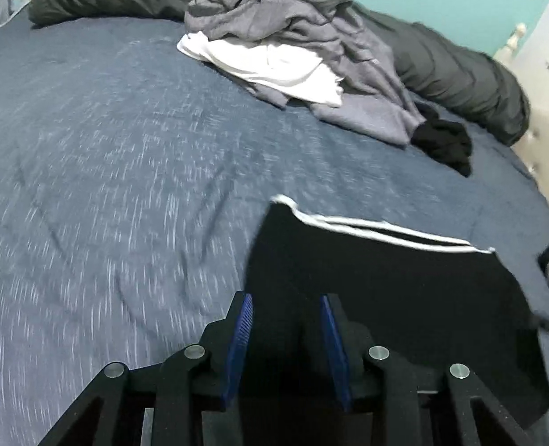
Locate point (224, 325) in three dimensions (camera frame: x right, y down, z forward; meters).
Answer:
(-0.018, 0.036, 0.092)

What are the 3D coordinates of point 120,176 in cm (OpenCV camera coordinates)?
(-14.5, -4.4, 22.8)

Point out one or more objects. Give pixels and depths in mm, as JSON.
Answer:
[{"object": "blue bedspread", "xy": [84, 189], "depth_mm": 207}]

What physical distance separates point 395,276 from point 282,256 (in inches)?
4.48

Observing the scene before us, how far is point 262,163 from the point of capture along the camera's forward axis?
0.300 meters

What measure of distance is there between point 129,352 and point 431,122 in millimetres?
647

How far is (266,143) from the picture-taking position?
12.81 inches

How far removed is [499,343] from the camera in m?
0.233

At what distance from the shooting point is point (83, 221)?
19.0 centimetres

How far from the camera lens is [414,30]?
67.4 cm

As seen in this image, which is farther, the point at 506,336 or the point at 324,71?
the point at 324,71

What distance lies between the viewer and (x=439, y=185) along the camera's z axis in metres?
0.430

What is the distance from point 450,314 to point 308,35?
0.453m

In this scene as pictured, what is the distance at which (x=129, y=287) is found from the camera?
17.7 centimetres

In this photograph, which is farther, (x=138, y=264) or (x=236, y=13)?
(x=236, y=13)

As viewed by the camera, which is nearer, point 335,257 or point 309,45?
point 335,257

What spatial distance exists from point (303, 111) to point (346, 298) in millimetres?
309

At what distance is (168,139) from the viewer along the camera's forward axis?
275 millimetres
